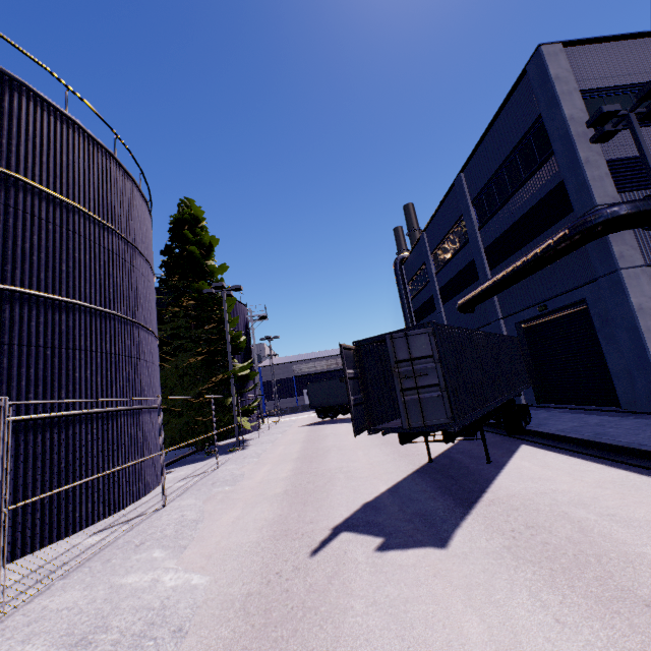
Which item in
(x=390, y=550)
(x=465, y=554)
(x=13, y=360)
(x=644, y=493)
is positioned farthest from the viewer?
(x=13, y=360)

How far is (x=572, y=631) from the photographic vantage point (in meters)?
3.13

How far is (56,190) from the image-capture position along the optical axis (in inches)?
373

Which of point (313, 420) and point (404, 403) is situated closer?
point (404, 403)

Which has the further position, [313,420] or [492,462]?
[313,420]

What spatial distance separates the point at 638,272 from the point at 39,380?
1883cm

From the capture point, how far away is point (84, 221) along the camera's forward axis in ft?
33.5

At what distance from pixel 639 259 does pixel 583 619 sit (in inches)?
520

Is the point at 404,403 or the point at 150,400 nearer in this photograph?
the point at 404,403

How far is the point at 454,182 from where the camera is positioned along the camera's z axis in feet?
73.2

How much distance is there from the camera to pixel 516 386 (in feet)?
42.1

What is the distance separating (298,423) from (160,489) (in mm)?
21040

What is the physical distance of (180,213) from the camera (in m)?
23.5

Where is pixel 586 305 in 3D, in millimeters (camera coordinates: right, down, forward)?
(10746, -817, 13406)

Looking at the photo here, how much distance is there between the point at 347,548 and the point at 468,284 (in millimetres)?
21015

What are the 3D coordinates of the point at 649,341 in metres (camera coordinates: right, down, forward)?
(11.01, 0.54, 11.06)

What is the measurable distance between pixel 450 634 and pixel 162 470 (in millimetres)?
8705

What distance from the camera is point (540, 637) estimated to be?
312 cm

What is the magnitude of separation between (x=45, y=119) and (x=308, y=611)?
13717mm

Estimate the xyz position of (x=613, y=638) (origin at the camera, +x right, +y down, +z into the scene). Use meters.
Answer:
(2.64, 2.86, 2.98)

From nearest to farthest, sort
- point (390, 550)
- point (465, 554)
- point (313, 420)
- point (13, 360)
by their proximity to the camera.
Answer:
point (465, 554) < point (390, 550) < point (13, 360) < point (313, 420)

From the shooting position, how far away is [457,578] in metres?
4.20

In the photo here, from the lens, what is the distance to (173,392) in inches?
798
